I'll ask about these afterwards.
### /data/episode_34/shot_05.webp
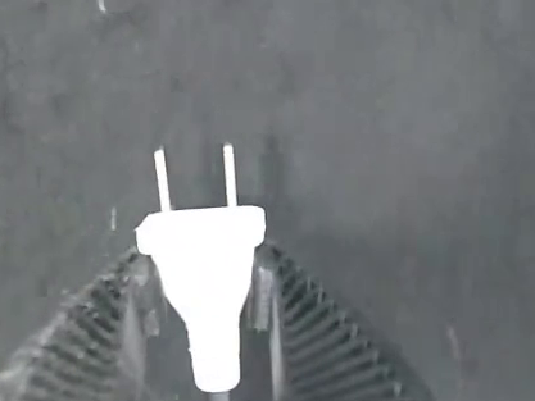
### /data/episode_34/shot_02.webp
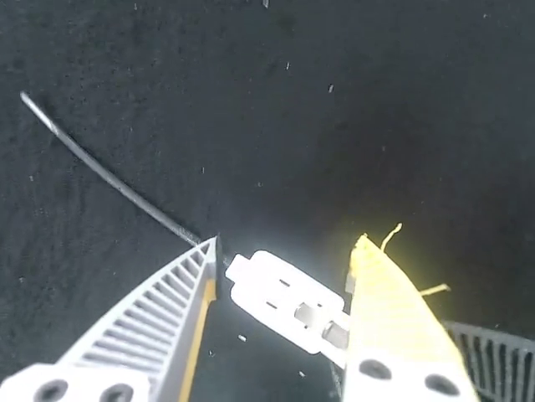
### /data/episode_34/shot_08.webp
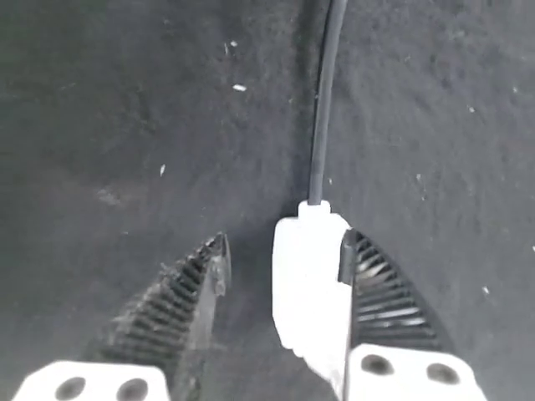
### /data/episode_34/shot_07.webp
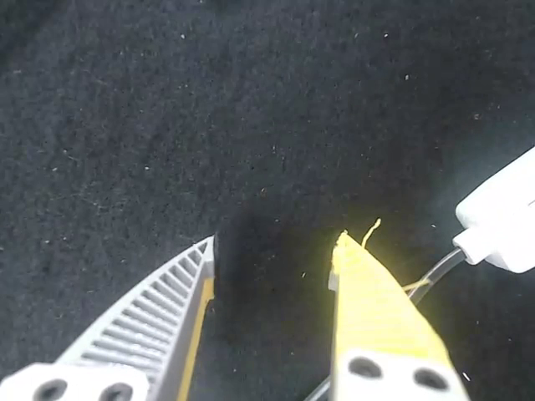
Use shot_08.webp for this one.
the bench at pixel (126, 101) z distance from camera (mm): 123
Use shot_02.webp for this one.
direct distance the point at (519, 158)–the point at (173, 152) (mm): 212
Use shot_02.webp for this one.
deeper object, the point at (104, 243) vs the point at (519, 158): point at (519, 158)
